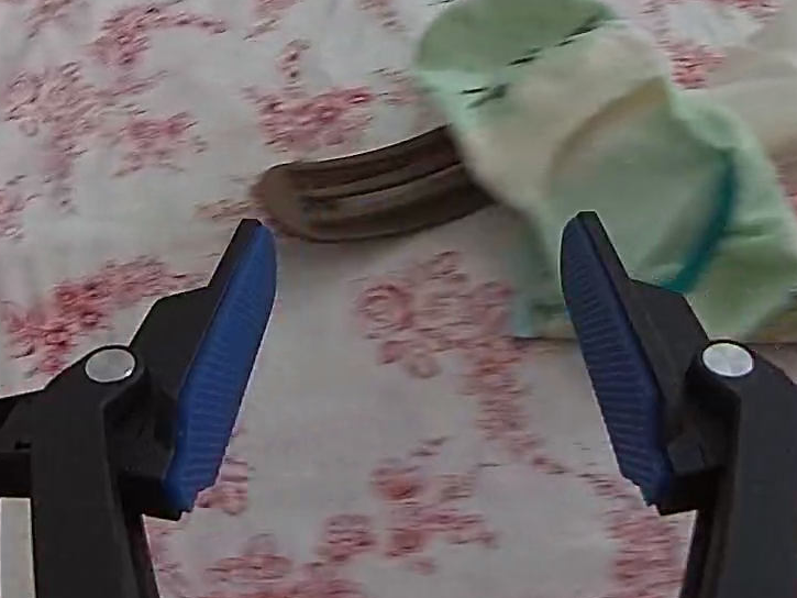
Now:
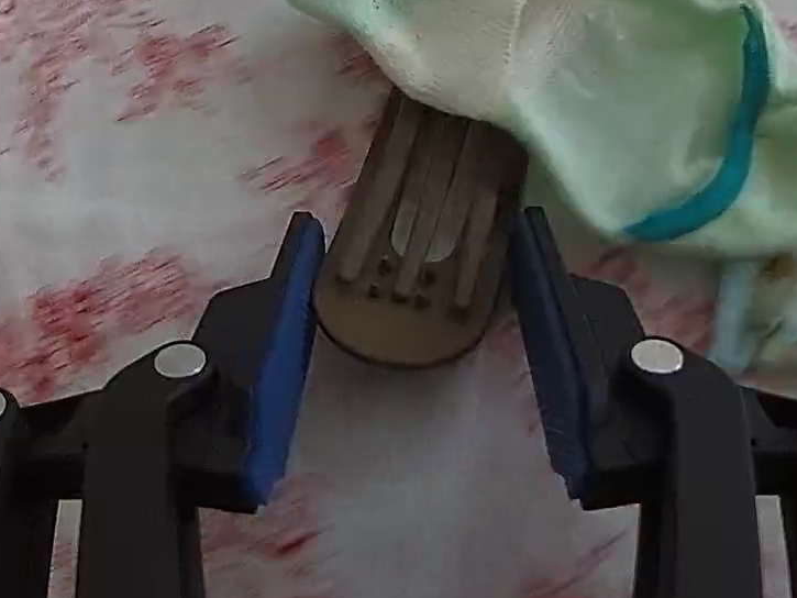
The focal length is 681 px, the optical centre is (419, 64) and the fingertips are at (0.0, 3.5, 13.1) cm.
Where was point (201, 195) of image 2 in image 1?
[172, 222]
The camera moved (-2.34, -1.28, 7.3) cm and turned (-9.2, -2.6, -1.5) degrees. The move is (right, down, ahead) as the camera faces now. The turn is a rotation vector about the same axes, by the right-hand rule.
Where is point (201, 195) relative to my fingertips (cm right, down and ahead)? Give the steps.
Match in image 1: (172, 222)
Lens distortion: too large to triangulate
Depth ≈ 13.7 cm
Right of the camera ≈ -4.6 cm
Down from the camera ≈ 2.8 cm
Offset = (right, down, depth) - fingertips = (-4.6, 2.8, 13.7) - (0.0, 3.5, 13.1) = (-4.6, -0.7, 0.6) cm
Is that point where the fingertips would close? maybe
